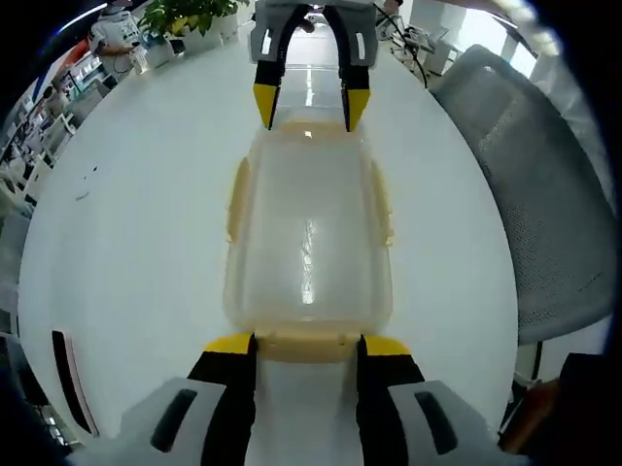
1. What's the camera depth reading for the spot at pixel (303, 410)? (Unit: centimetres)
10.5
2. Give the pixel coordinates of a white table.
(136, 223)
